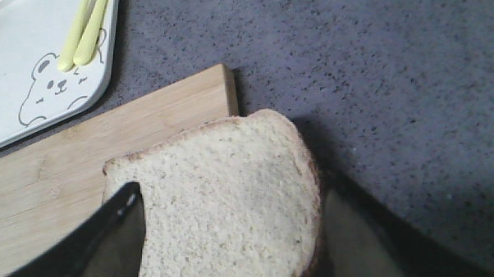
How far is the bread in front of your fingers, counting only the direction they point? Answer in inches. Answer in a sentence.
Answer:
Measured along the approach axis, the fingertips are short of the bread by 3.5in.
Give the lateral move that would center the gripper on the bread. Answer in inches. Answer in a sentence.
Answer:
Lining my fingers up with the bread takes a sideways move of 0.1in left.
